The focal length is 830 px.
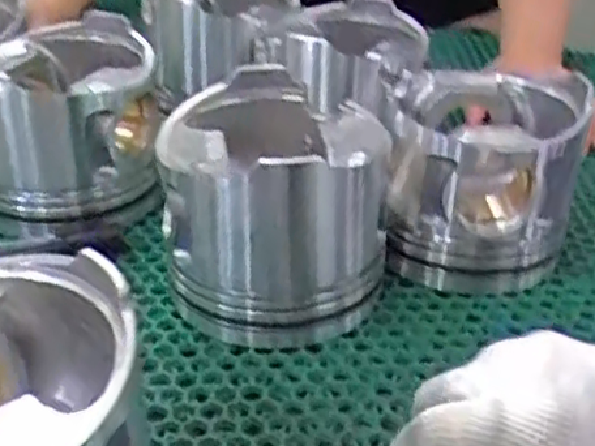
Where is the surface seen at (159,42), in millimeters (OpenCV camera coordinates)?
(-93, -123, 570)

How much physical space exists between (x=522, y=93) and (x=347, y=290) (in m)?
0.147

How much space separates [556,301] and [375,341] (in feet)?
0.341

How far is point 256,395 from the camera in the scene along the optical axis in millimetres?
370

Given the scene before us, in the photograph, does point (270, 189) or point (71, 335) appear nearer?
point (71, 335)

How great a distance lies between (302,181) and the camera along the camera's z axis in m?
0.362

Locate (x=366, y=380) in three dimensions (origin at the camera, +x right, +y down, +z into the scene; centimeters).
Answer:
(3.1, 7.2, 38.1)

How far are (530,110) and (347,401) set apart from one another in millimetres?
194

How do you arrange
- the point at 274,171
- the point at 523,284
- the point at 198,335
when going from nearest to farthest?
the point at 274,171 → the point at 198,335 → the point at 523,284

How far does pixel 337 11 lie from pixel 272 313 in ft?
0.922

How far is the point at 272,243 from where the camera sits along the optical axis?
0.381 metres

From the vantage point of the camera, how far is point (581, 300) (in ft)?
1.425

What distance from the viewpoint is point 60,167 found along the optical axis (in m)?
0.472

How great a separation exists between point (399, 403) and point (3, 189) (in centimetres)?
25.4

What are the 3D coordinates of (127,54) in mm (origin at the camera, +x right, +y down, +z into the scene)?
(-100, -99, 493)

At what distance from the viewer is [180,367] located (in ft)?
1.270

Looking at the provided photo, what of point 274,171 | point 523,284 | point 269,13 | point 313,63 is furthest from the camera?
point 269,13

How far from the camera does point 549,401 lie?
0.923 feet

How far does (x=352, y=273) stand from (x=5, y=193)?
20.5 centimetres

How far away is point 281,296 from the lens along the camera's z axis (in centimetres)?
39.4

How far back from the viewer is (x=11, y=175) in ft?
1.539

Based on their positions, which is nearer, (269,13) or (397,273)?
(397,273)
